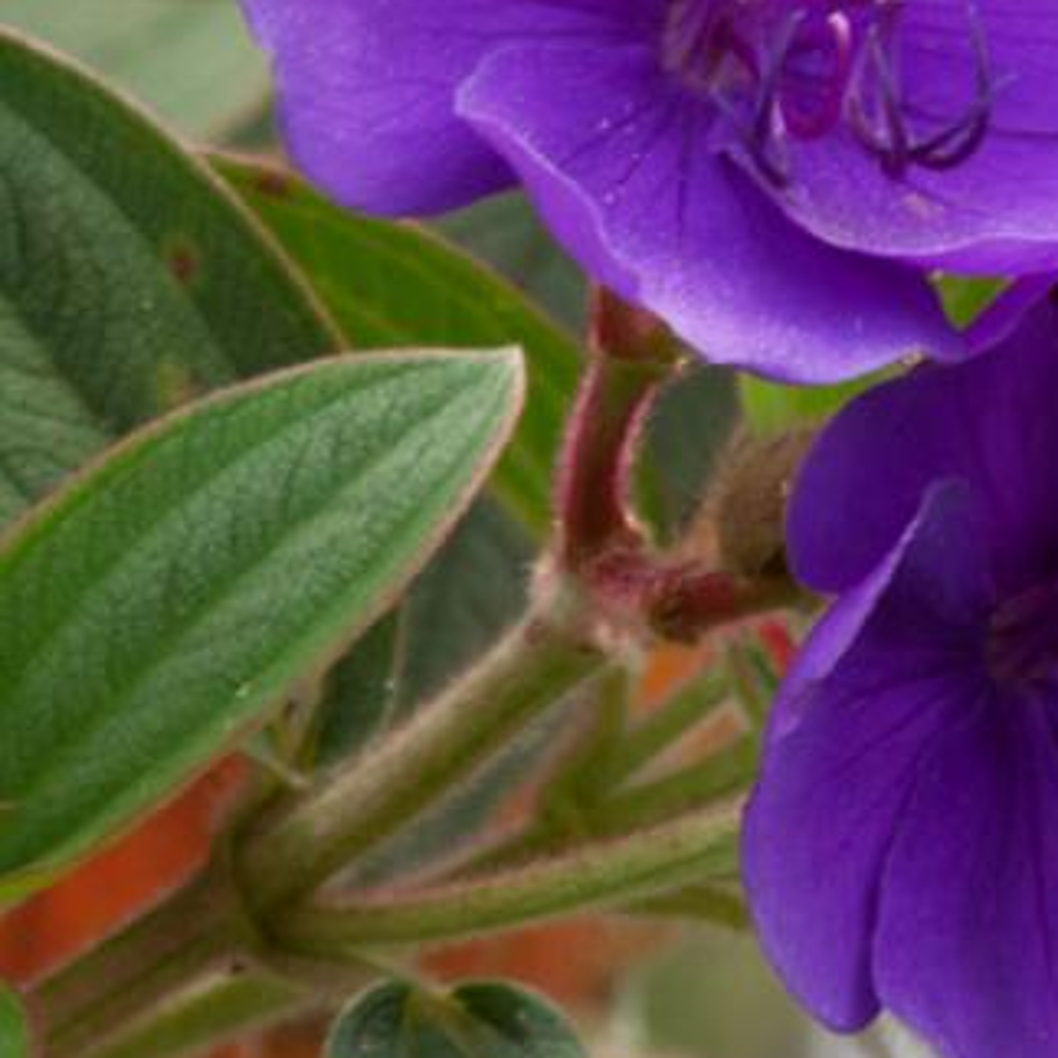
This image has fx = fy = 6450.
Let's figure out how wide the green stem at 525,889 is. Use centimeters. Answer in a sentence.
Edge to edge, the green stem at 525,889 spans 0.4 cm.
